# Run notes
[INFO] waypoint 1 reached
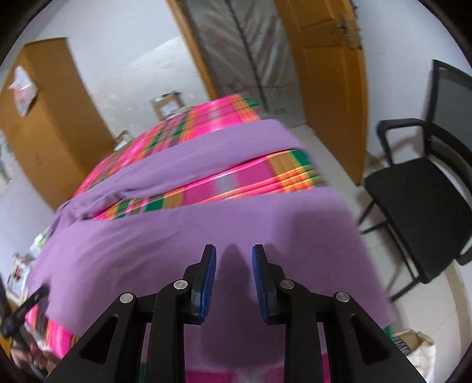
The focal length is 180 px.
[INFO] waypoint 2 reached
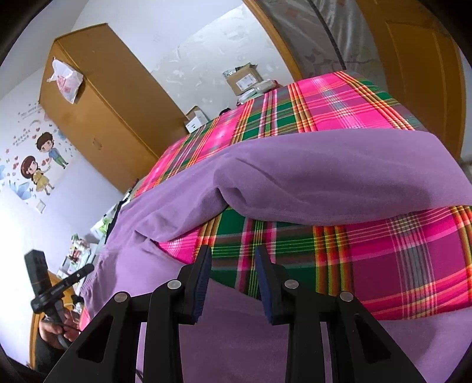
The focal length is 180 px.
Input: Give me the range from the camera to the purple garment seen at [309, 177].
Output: 190 mm
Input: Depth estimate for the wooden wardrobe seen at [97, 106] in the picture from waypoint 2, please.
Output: 820 mm
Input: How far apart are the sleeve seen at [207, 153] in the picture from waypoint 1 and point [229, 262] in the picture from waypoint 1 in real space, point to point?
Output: 168 mm
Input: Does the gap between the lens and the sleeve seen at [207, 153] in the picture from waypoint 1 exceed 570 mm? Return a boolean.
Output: false
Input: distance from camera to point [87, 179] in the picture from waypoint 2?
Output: 1293 mm
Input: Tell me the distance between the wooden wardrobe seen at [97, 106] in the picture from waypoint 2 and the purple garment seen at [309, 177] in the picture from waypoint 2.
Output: 1321 mm
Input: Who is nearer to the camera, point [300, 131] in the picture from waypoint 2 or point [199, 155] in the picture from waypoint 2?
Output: point [300, 131] in the picture from waypoint 2
